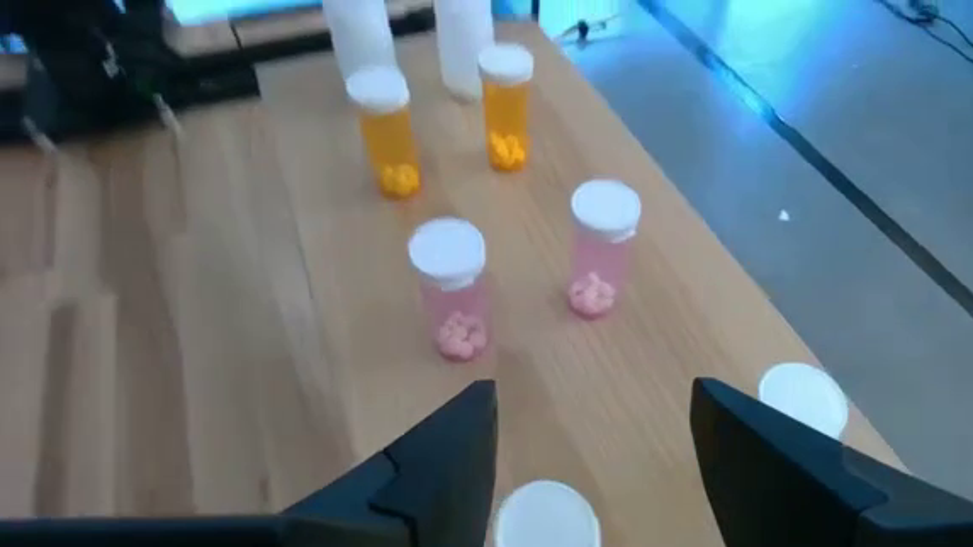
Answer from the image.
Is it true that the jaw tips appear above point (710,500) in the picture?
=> yes
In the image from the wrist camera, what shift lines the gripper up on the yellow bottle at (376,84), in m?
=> left 0.090 m and up 0.062 m
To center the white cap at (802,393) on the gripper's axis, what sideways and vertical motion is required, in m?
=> right 0.065 m and down 0.027 m
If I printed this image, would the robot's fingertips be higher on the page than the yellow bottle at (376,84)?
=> no
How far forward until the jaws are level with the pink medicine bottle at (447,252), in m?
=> 0.088 m
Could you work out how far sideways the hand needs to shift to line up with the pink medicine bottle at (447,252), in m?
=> left 0.046 m
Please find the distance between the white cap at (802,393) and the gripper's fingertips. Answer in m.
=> 0.085 m
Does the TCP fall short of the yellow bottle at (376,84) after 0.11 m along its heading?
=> yes
